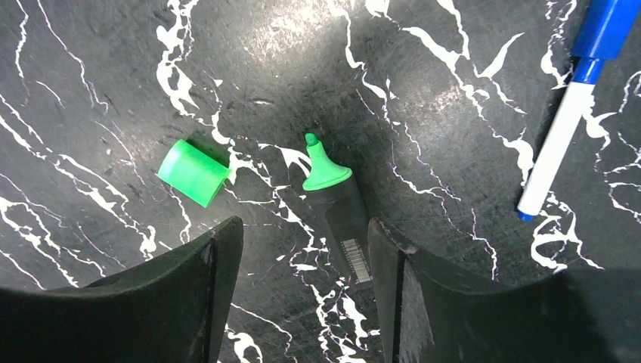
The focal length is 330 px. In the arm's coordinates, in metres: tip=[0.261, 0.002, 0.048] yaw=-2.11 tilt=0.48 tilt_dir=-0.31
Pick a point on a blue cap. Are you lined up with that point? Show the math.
Blue cap: at (526, 217)
Spot straight below the gripper: (310, 200)
Gap right in the image ≈ 0.114 m
Gap up in the image ≈ -0.008 m
Image right, in the arm's axes = (cos(yaw), sin(yaw)) = (cos(-2.11), sin(-2.11)) = (-0.513, -0.858)
Image up, in the arm's axes = (-sin(yaw), cos(yaw)) = (0.858, -0.513)
Move = gap right · image right + gap up · image up = 0.114 · (-0.513, -0.858) + (-0.008) · (0.858, -0.513) = (-0.065, -0.094) m
New position = tip + move = (0.261, 0.002) + (-0.065, -0.094) = (0.196, -0.092) m
Length of the move = √((-0.065)² + (-0.094)²) = 0.114 m
Lined up (within 0.02 m)? 0.114 ≥ 0.02, so no
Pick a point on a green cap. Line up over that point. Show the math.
Green cap: at (190, 170)
Spot straight below the gripper: (310, 200)
Gap right in the image ≈ -0.063 m
Gap up in the image ≈ 0.015 m
Image right, in the arm's axes = (cos(yaw), sin(yaw)) = (cos(-2.11), sin(-2.11)) = (-0.513, -0.858)
Image up, in the arm's axes = (-sin(yaw), cos(yaw)) = (0.858, -0.513)
Move = gap right · image right + gap up · image up = -0.063 · (-0.513, -0.858) + 0.015 · (0.858, -0.513) = (0.045, 0.046) m
New position = tip + move = (0.261, 0.002) + (0.045, 0.046) = (0.306, 0.048) m
Length of the move = √(0.045² + 0.046²) = 0.064 m
Lined up already (within 0.02 m)? 0.064 ≥ 0.02, so no
